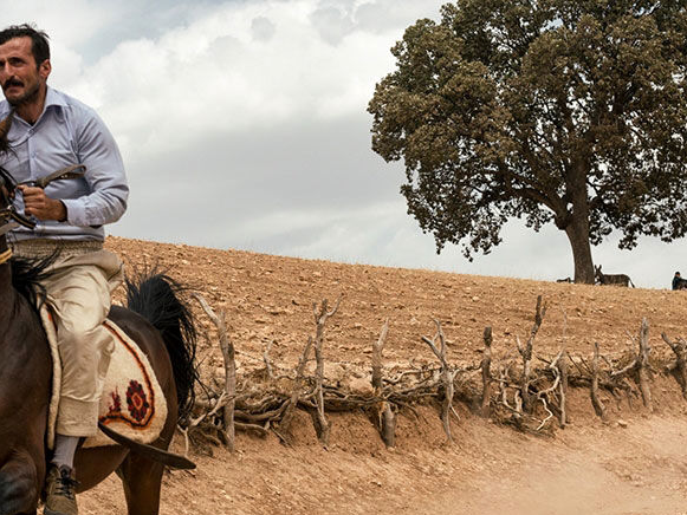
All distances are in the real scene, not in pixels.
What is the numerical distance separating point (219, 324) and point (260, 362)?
282cm

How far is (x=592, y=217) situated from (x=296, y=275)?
14670 millimetres

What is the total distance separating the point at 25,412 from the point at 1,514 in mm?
518

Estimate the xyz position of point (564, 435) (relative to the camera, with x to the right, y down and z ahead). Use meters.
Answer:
(3.14, 2.55, 17.30)

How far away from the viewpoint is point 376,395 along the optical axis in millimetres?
14474

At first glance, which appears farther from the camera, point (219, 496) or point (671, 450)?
point (671, 450)

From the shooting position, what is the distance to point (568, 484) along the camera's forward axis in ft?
50.9

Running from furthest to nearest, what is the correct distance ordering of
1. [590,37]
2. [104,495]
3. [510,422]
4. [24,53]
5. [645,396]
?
[590,37]
[645,396]
[510,422]
[104,495]
[24,53]

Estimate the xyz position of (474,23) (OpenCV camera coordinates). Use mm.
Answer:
(3918, -7079, 35432)

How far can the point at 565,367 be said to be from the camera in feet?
59.1

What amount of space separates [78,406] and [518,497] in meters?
10.1

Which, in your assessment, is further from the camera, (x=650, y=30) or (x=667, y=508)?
(x=650, y=30)

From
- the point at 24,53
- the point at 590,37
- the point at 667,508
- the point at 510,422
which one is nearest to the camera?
the point at 24,53

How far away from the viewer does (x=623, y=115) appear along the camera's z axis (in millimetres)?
34034

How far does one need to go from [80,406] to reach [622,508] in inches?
420

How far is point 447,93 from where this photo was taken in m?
33.7

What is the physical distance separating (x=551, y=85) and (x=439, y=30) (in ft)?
13.3

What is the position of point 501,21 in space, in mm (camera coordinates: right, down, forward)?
(4709, -7084, 35375)

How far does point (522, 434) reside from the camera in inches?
654

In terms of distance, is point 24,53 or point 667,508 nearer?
point 24,53

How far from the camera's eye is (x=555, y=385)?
698 inches

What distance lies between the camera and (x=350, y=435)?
14080 mm

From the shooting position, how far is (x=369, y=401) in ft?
47.5
